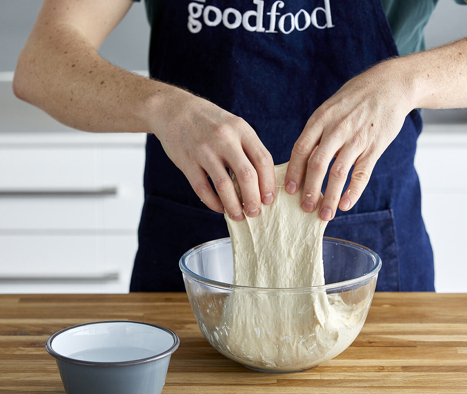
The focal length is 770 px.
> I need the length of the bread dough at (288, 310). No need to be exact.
It's about 0.23 metres long.
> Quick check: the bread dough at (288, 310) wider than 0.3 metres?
No
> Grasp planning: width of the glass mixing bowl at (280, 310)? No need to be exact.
About 0.20 metres, judging by the image.
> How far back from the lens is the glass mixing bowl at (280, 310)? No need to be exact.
It's about 0.85 metres away.
